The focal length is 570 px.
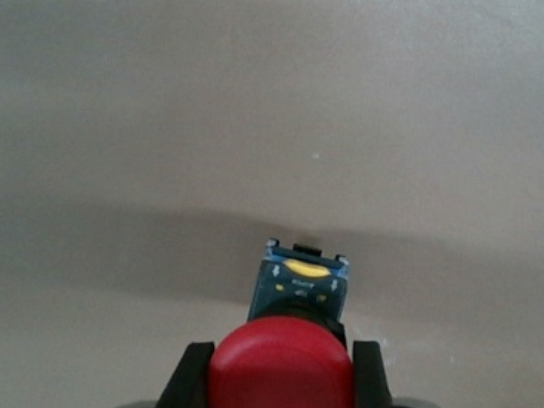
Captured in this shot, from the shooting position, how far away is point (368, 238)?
0.762ft

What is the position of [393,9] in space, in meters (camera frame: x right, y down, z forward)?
(0.044, -0.071, 0.200)

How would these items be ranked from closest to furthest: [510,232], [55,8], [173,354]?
[55,8] < [510,232] < [173,354]

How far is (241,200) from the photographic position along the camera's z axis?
229 mm

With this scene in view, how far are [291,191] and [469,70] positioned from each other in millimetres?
82

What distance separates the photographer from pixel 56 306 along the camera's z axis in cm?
25.0

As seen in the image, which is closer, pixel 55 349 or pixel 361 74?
pixel 361 74

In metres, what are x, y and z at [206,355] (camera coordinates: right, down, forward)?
(-0.017, 0.040, 0.157)

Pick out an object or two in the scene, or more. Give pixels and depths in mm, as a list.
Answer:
- red mushroom-capped button (280,392): 144 mm

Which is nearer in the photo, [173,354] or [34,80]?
[34,80]

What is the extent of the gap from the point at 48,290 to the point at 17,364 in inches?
1.56

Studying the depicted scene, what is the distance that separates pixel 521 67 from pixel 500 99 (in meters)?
0.014

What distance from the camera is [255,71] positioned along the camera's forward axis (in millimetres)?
211

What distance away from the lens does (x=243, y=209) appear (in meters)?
0.230

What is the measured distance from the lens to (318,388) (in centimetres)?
14.2

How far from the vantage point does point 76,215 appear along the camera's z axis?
9.24 inches

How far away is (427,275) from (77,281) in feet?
0.474

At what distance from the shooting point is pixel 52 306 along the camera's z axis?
250mm
